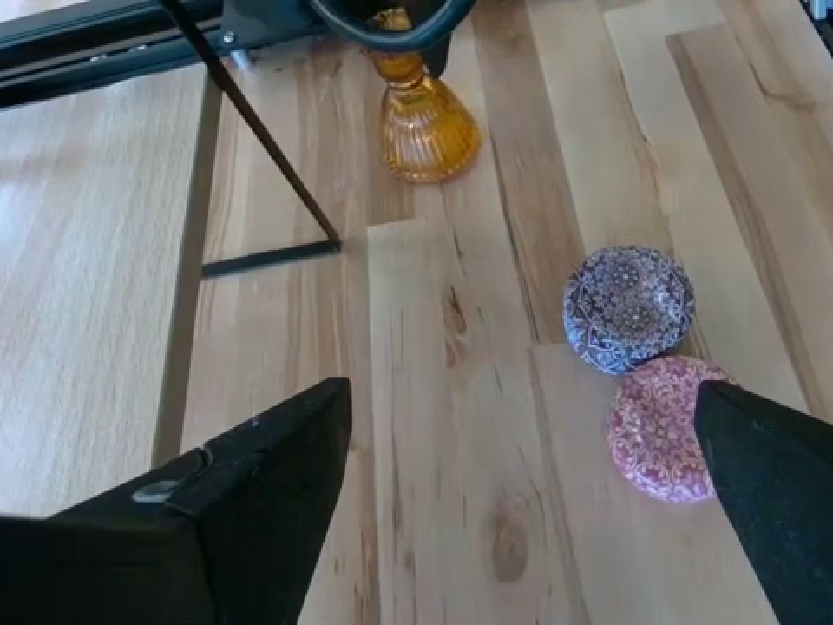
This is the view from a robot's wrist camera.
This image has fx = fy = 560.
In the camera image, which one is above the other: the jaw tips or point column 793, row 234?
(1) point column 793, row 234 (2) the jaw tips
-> (1) point column 793, row 234
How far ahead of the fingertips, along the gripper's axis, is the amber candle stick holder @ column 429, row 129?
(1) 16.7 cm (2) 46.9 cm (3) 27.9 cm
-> (3) 27.9 cm
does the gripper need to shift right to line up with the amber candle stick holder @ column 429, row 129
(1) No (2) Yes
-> (1) No
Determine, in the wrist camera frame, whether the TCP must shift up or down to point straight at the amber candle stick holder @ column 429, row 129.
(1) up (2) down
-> (1) up
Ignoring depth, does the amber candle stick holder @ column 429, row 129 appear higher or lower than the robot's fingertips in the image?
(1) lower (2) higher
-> (2) higher
